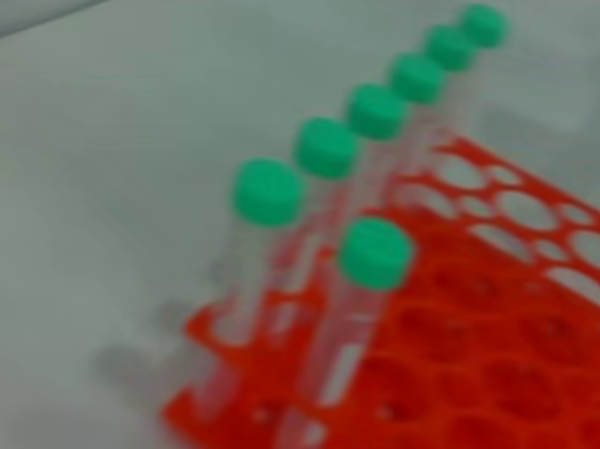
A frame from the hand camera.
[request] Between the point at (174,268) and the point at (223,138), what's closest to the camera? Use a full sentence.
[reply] Of the point at (174,268) and the point at (223,138), the lower depth value goes to the point at (174,268).
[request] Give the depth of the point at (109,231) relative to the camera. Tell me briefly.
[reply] The depth of the point at (109,231) is 42.7 cm.
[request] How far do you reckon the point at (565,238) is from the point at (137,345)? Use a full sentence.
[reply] The Euclidean distance from the point at (565,238) to the point at (137,345) measures 18.9 cm.
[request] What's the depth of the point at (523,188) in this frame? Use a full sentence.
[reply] Relative to the camera, the point at (523,188) sits at a depth of 45.1 cm.
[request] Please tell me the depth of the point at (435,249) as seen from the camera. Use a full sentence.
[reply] The distance from the camera to the point at (435,249) is 40.6 cm.
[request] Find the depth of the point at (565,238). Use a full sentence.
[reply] The point at (565,238) appears at a camera distance of 42.7 cm.
